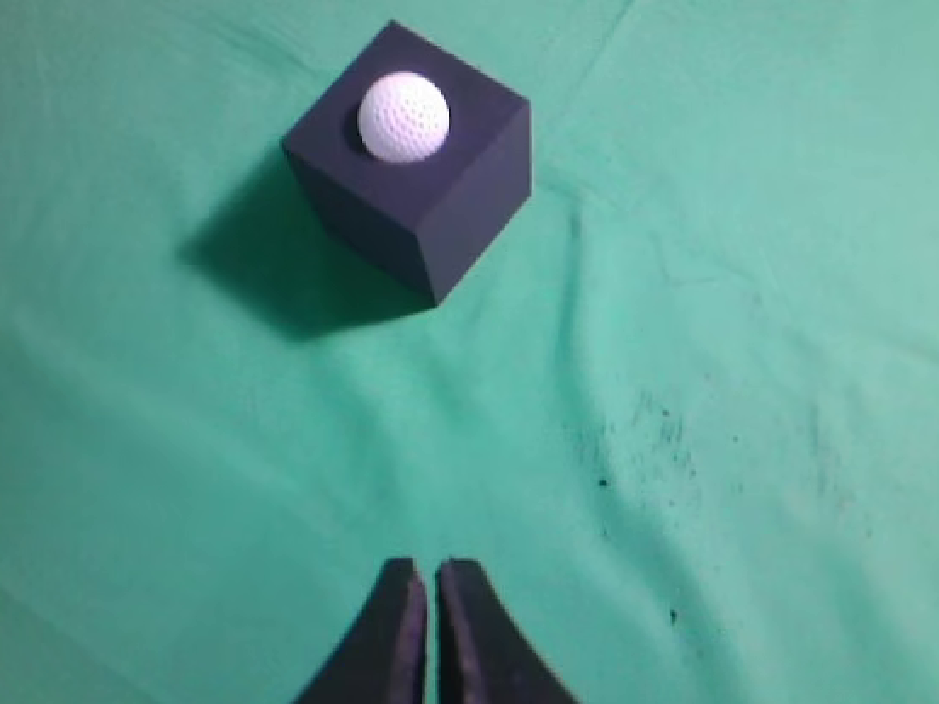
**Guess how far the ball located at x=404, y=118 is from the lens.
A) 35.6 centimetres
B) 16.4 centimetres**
A) 35.6 centimetres

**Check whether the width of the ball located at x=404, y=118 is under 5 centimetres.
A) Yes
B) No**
A) Yes

